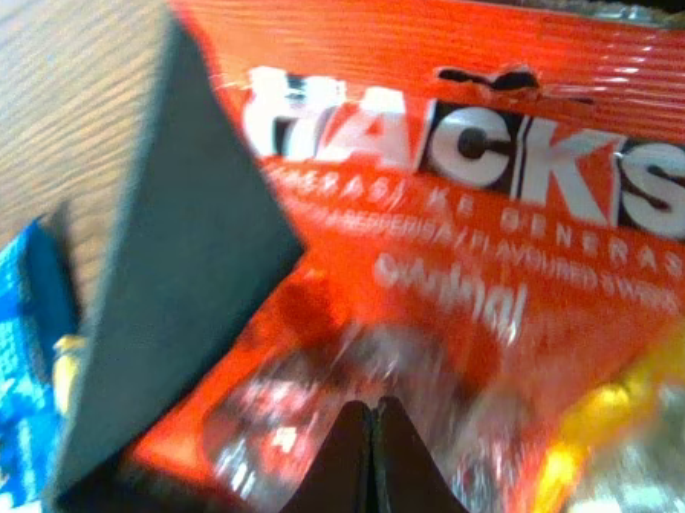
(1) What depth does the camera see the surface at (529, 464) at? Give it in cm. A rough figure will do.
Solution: About 9 cm
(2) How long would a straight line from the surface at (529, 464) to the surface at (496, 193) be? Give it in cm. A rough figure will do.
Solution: About 5 cm
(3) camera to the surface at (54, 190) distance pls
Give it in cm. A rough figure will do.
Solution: About 25 cm
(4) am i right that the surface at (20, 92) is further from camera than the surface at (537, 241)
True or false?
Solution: True
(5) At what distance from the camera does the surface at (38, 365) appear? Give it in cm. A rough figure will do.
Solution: About 22 cm
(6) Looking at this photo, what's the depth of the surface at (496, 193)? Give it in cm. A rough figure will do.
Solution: About 9 cm
